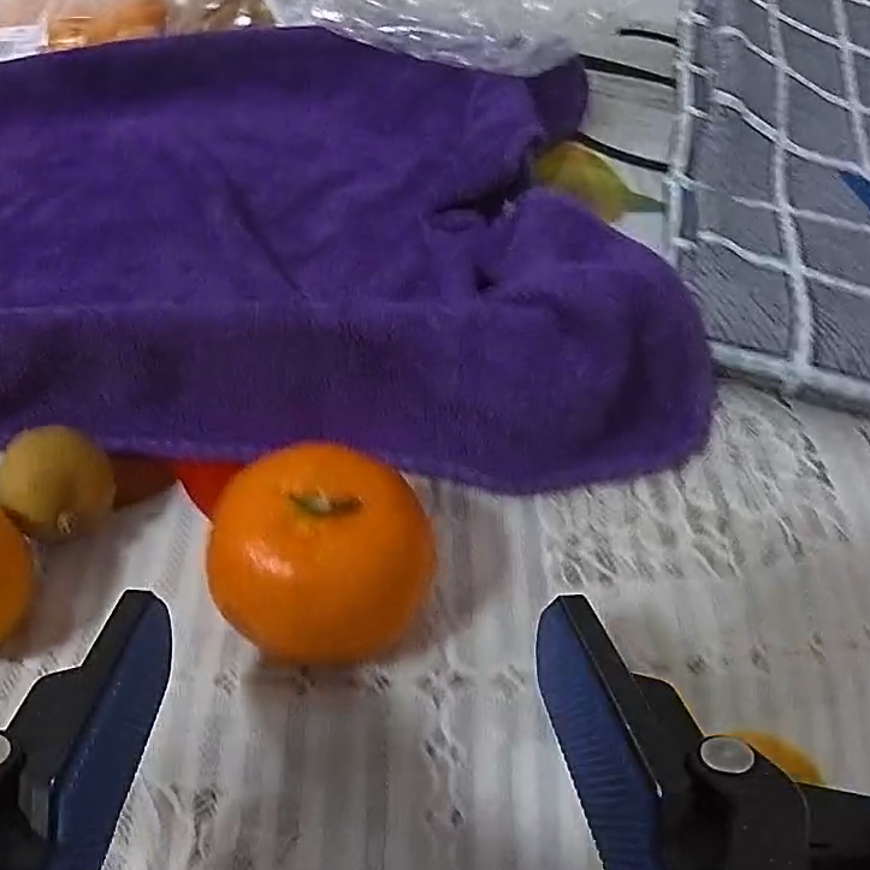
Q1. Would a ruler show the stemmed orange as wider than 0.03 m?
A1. Yes

